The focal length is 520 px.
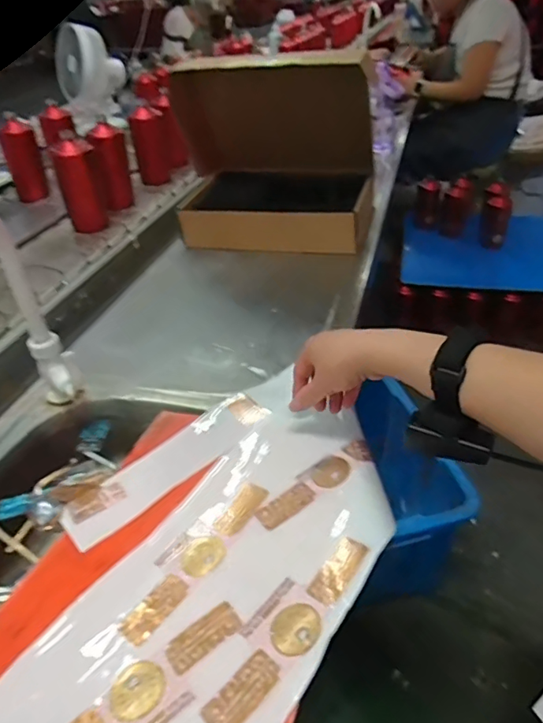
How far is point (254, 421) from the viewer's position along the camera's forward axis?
60.5cm

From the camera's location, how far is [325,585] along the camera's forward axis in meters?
0.43

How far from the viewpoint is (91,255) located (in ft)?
3.22

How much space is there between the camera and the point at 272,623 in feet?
1.35

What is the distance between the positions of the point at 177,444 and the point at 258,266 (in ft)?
1.63

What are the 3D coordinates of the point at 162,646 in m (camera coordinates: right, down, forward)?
(-0.085, 0.223, 0.410)

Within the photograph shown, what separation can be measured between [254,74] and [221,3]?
3.589ft

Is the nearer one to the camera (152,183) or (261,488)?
(261,488)

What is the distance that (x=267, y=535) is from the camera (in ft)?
1.57

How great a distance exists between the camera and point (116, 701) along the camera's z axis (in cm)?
38.1

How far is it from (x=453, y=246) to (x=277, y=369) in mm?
1316

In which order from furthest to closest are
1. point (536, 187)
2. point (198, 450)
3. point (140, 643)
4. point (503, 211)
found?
point (536, 187) → point (503, 211) → point (198, 450) → point (140, 643)

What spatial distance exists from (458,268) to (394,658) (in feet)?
4.05

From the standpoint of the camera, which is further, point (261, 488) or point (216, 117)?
point (216, 117)

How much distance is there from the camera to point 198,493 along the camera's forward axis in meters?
0.54

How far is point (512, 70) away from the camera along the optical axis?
6.033ft

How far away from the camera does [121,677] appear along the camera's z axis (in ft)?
1.30

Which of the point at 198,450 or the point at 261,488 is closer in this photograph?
the point at 261,488

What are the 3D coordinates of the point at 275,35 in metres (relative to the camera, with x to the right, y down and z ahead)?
(0.019, -1.573, 2.461)

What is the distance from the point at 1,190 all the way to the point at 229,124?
0.64m

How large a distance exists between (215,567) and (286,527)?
7.2 cm

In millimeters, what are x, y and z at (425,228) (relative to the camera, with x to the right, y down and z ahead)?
(547, -473, 1826)

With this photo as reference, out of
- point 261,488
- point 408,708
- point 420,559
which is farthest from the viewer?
point 420,559
